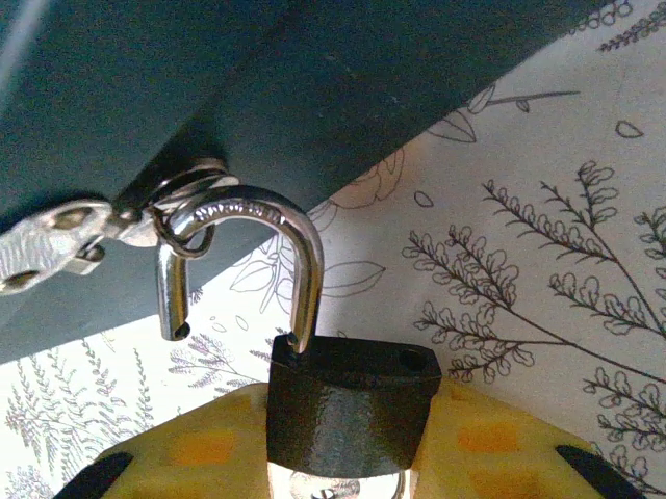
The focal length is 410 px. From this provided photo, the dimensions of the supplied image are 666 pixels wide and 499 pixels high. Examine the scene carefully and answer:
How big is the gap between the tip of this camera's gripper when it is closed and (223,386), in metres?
0.052

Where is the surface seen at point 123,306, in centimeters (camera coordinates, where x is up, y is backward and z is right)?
(-1.8, -12.6, -6.6)

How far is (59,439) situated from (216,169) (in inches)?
7.88

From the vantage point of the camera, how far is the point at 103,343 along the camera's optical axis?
16.2 centimetres

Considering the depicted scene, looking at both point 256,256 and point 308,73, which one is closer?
point 308,73

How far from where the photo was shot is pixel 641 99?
0.067 m

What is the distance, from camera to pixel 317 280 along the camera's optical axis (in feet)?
0.248

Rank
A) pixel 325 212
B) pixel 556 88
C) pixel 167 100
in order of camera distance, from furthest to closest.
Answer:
1. pixel 325 212
2. pixel 556 88
3. pixel 167 100

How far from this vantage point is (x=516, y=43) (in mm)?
69

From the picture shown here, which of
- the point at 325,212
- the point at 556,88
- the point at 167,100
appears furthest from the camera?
the point at 325,212

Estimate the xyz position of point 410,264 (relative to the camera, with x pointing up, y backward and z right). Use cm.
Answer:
(-0.3, -9.2, 1.7)

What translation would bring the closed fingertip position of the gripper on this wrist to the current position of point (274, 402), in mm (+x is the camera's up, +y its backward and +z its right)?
(5, 13, -13)

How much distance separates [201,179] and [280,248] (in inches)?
1.89

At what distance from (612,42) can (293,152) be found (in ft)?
0.189

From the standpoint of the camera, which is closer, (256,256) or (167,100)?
(167,100)

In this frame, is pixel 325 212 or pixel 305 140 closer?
pixel 305 140

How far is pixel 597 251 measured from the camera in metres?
0.073

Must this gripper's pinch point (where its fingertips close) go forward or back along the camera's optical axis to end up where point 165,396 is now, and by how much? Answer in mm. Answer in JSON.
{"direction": "forward", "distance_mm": 52}

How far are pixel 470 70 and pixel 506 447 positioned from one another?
65 mm

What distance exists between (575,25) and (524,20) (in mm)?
12

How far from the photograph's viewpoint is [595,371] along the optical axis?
7.6 centimetres

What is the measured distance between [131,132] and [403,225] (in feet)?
0.191

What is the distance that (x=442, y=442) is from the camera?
0.067 meters

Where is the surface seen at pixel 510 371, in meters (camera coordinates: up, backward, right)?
(-0.025, -0.084, 0.036)

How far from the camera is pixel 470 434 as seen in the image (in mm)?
71

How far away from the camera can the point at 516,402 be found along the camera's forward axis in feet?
0.276

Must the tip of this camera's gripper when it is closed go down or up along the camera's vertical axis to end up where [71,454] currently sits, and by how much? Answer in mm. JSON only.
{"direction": "down", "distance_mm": 62}
